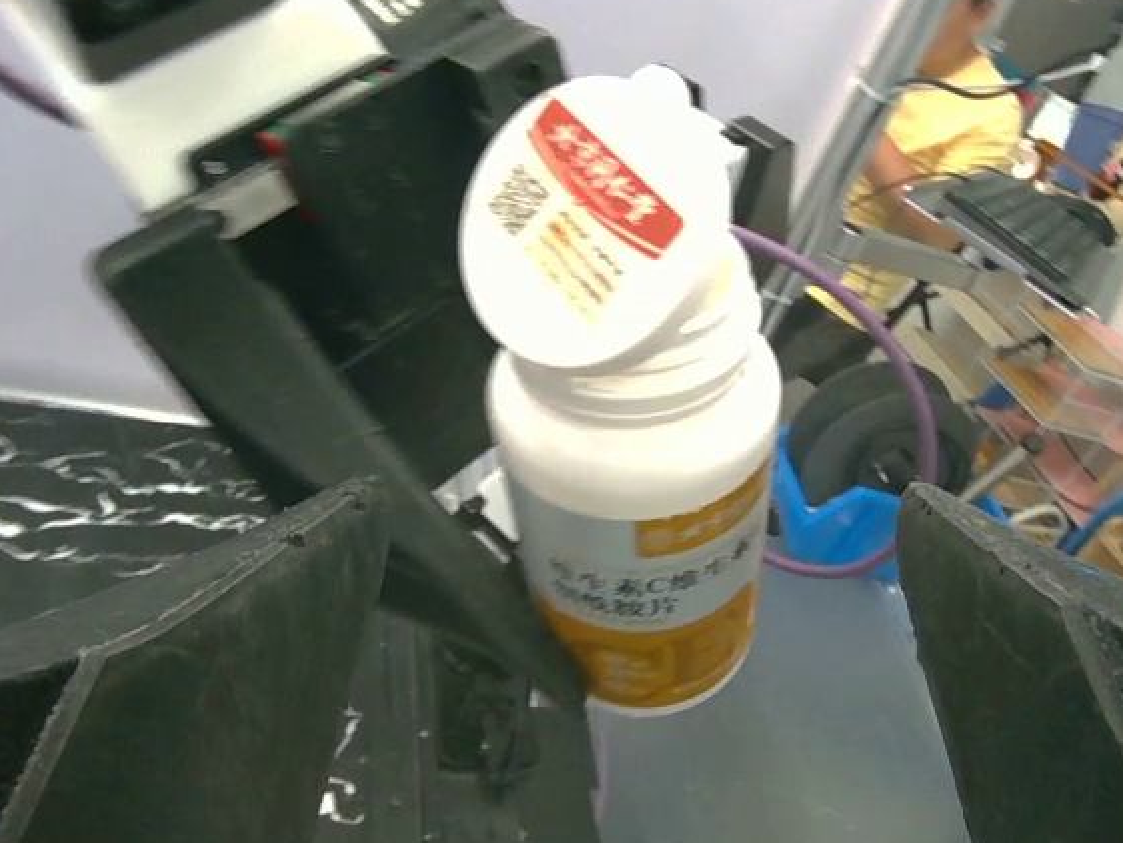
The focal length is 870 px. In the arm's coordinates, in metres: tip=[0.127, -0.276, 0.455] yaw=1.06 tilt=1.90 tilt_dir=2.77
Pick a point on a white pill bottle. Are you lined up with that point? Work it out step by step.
White pill bottle: pixel (606, 266)
Going straight down, the gripper lands at: (638, 498)
Gap right in the picture ≈ -0.022 m
Gap up in the picture ≈ -0.012 m (as if seen from straight overhead; perspective puts the point's pixel above the landing spot)
Picture right, in the arm's axes = (cos(yaw), sin(yaw)) = (cos(1.06), sin(1.06)) = (0.489, 0.872)
Picture up, in the arm's axes = (-sin(yaw), cos(yaw)) = (-0.872, 0.489)
Move = gap right * picture right + gap up * picture up = -0.022 * (0.489, 0.872) + (-0.012) * (-0.872, 0.489) = (0.000, -0.025) m
Target = tip + move = (0.127, -0.276) + (0.000, -0.025) = (0.127, -0.301) m
Length of the move = sqrt(0.000^2 + (-0.025)^2) = 0.025 m
Lined up (within 0.02 m)? 0.025 >= 0.02, so no
